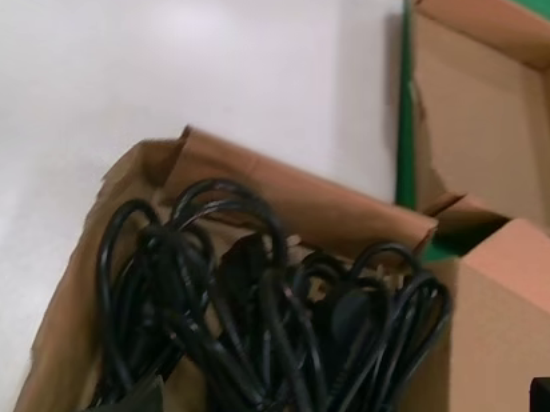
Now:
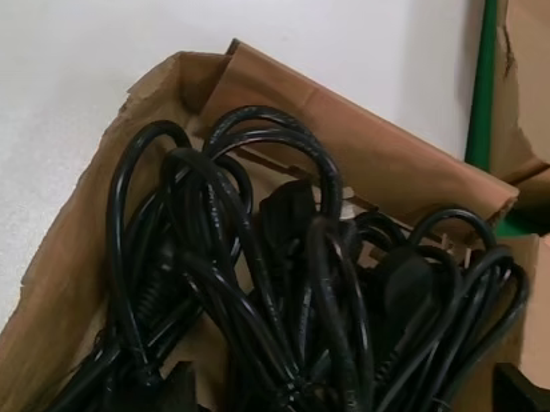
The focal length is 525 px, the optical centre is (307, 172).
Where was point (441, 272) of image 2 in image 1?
[376, 299]
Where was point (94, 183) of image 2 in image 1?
[82, 259]
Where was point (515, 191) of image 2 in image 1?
[435, 222]
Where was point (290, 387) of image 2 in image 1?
[259, 408]
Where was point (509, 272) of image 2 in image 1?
[436, 291]
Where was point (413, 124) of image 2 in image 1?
[347, 171]
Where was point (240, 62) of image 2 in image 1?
[194, 144]
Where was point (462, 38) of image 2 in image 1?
[384, 89]
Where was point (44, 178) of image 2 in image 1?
[35, 256]
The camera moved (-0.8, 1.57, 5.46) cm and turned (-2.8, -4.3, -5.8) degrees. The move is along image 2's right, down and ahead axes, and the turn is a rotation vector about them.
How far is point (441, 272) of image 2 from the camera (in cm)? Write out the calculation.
In image 1: (376, 299)
Lens distortion: small
Without the rotation = (376, 299) rotated by (2.8, 4.3, 5.8) degrees = (404, 282)
Disparity in x = 404 - 441 = -37 px
Pixels from centre = 404 - 307 = 97 px
Depth = (focal length × move right - pixels from centre × move ahead) / disparity = (525 × (-0.8) - 97 × 5.46) / (-37) = (-420 - 529.62) / (-37) = -949.62 / (-37) = 25.7 cm
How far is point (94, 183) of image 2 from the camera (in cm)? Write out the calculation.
In image 1: (82, 259)
Lens distortion: small
Without the rotation = (82, 259) rotated by (2.8, 4.3, 5.8) degrees = (122, 210)
Disparity in x = 122 - 94 = 28 px
Pixels from centre = 122 - 307 = -185 px
Depth = (focal length × move right - pixels from centre × move ahead) / disparity = (525 × (-0.8) - (-185) × 5.46) / 28 = (-420 - (-1010.1)) / 28 = 590.1 / 28 = 21.1 cm
